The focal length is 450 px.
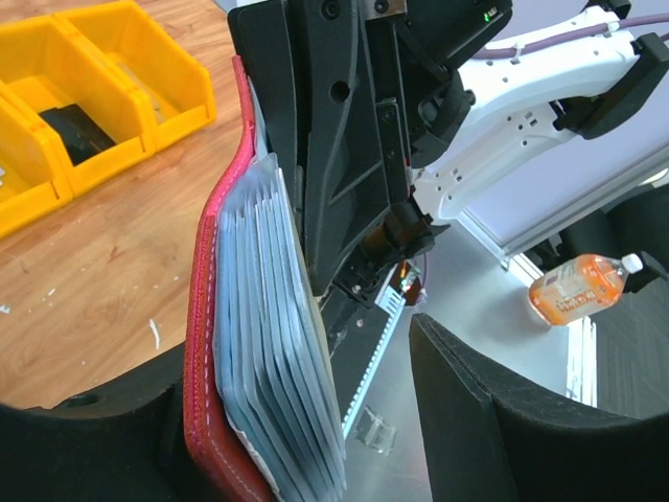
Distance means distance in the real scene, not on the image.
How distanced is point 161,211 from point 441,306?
466 millimetres

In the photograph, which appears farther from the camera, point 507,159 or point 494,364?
point 507,159

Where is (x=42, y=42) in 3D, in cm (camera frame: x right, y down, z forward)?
(-33.5, -23.9, 51.2)

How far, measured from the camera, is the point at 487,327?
801mm

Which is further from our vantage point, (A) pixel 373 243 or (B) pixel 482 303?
(B) pixel 482 303

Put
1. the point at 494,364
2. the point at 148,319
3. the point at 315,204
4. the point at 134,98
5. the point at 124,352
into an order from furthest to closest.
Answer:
the point at 134,98
the point at 148,319
the point at 124,352
the point at 315,204
the point at 494,364

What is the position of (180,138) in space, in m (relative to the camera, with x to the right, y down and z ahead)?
(-0.202, -0.147, 0.590)

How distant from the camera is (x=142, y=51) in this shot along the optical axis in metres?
0.613

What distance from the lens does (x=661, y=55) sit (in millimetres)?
383

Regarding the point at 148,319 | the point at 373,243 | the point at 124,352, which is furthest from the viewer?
the point at 373,243

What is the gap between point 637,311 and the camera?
127.19 inches

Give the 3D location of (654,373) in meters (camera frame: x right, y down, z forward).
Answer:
(2.098, 0.805, 2.918)

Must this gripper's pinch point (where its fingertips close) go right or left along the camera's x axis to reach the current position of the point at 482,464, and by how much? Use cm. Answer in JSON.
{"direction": "right", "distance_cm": 2.5}

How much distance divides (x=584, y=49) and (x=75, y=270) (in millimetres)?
524

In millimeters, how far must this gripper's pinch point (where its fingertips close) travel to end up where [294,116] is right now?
85

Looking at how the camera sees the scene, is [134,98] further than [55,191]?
Yes

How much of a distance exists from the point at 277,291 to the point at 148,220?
1.607ft

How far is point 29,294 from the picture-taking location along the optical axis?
16.85 inches

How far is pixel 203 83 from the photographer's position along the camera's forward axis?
1.985 feet

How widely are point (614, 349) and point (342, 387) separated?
2.822m

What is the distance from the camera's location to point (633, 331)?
306.0 cm

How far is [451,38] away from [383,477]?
0.486 m

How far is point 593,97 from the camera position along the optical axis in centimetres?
43.8

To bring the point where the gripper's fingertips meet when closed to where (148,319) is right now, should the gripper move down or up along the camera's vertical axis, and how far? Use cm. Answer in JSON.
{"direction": "down", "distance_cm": 5.3}

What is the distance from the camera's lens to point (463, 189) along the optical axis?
0.560m

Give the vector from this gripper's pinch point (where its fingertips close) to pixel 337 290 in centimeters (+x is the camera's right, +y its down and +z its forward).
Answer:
(0.4, 3.6, 49.8)

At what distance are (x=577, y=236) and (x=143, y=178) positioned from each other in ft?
7.061
